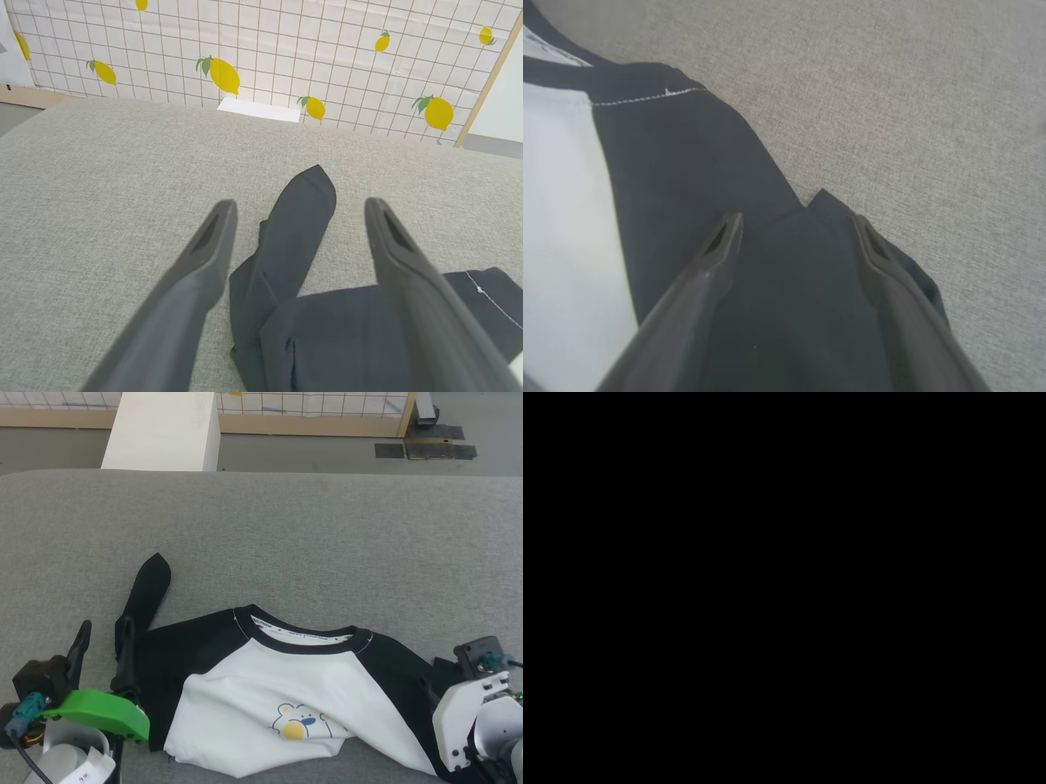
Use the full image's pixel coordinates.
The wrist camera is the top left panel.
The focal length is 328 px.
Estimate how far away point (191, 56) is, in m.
0.82
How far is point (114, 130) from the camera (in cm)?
34.5
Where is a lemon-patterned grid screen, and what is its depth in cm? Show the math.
Location: (262, 26)
Edges: (30, 51), (507, 51)
Size in the image = 507 - 30 = 477 px
Actual size: about 118.7 cm
Distance from the camera = focal length * actual size / size in the image = 328 * 118.7 / 477 = 81.6 cm
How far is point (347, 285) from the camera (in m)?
0.22
